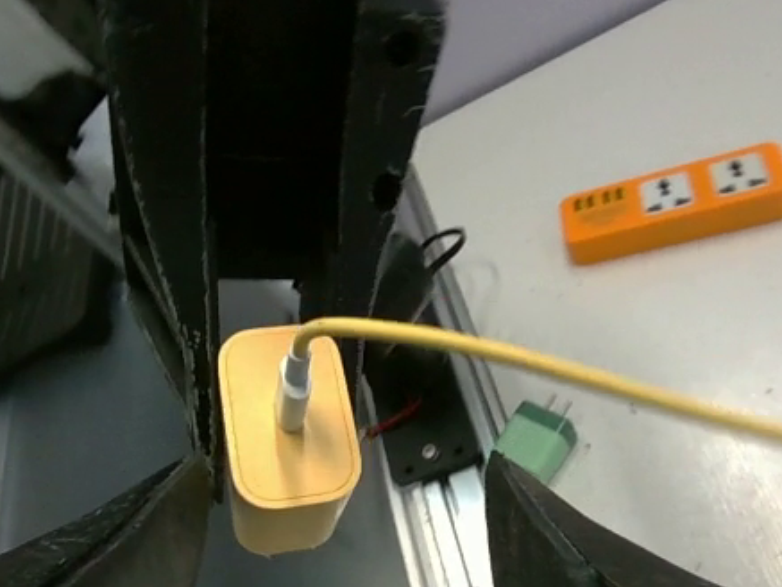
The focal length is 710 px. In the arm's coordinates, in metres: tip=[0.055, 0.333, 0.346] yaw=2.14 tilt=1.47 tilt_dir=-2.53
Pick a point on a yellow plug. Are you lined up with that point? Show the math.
Yellow plug: at (292, 476)
Where the gripper would land if lowered vertically: (344, 471)
Offset right in the image ≈ -0.011 m
Offset up in the image ≈ -0.002 m
Image right, in the arm's axes = (cos(yaw), sin(yaw)) = (cos(2.14), sin(2.14)) = (-0.539, 0.842)
Image up, in the arm's axes = (-sin(yaw), cos(yaw)) = (-0.842, -0.539)
Move = offset right * image right + offset up * image up = -0.011 * (-0.539, 0.842) + (-0.002) * (-0.842, -0.539) = (0.008, -0.008) m
Goal = tip + move = (0.055, 0.333) + (0.008, -0.008) = (0.063, 0.325) m
Distance to move = sqrt(0.008^2 + (-0.008)^2) = 0.011 m
Lined up (within 0.02 m)? 0.011 < 0.02, so yes
